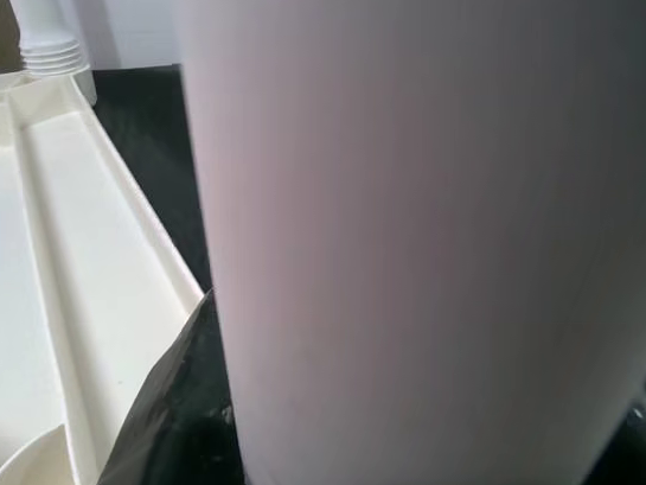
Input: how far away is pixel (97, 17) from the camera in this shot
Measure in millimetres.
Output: 474 millimetres
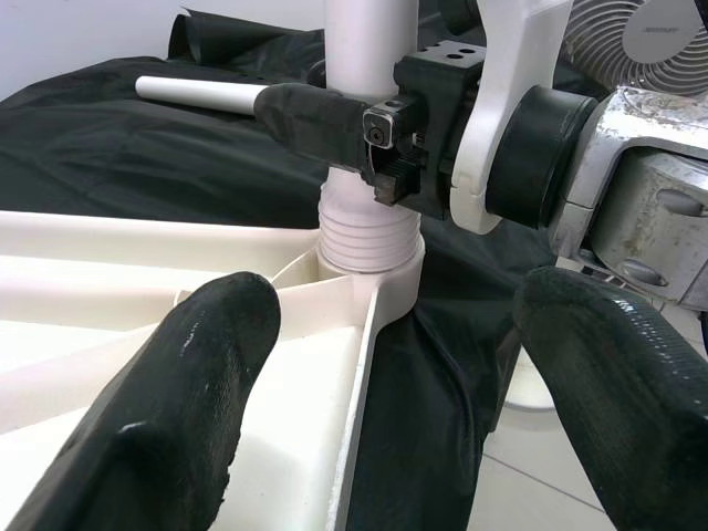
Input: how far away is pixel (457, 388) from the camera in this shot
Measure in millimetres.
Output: 203 millimetres
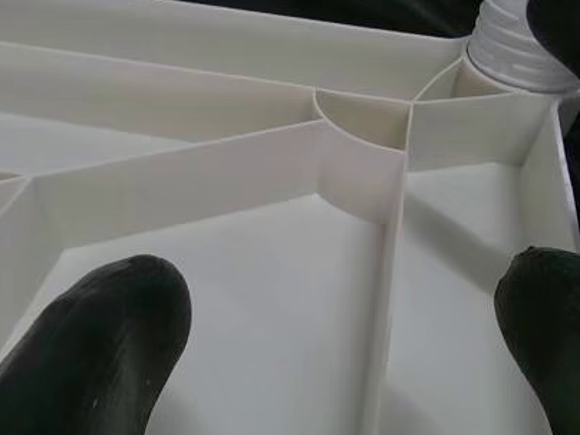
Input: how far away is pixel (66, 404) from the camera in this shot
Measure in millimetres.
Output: 61 millimetres
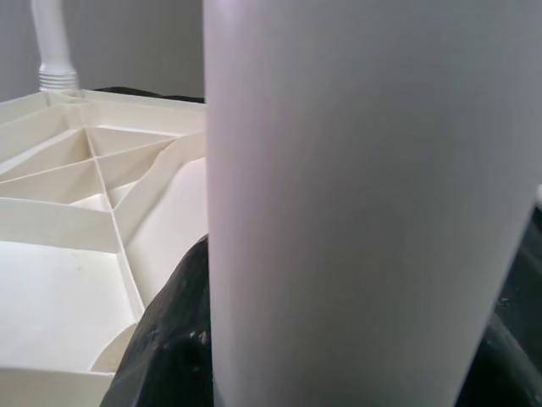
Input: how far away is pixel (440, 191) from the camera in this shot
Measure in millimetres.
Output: 46 millimetres
